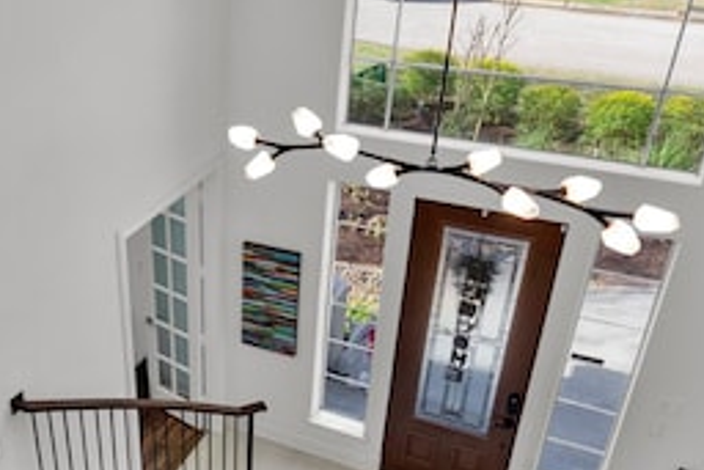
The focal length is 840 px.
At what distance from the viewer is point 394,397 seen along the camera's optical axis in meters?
5.71

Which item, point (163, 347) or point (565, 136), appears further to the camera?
point (163, 347)

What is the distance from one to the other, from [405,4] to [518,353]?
2.13 metres

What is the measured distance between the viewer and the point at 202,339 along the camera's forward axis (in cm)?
581

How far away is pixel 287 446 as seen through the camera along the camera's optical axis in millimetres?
6107

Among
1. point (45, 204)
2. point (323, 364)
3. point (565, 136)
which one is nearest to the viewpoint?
point (45, 204)

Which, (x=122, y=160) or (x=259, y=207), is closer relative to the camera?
(x=122, y=160)

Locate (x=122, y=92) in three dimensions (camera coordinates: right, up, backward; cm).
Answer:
(-114, 71, -409)

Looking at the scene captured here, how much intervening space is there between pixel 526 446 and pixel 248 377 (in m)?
1.91

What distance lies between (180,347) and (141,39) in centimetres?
254

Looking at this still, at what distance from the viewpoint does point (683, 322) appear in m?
4.85

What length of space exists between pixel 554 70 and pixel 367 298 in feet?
5.80

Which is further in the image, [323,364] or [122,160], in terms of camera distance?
[323,364]

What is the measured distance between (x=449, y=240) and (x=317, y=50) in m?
1.36

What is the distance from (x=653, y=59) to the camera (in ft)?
15.0

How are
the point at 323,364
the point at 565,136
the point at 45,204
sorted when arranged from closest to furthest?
the point at 45,204
the point at 565,136
the point at 323,364

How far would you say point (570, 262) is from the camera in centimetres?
495

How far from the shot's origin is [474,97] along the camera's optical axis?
4.95 meters

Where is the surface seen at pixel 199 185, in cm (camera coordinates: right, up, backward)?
(-99, 32, -533)

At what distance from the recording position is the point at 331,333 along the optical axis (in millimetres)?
5813

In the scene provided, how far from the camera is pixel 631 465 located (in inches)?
207

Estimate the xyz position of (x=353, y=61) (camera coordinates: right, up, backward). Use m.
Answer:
(-0.03, 0.99, -5.09)

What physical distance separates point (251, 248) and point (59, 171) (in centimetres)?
206
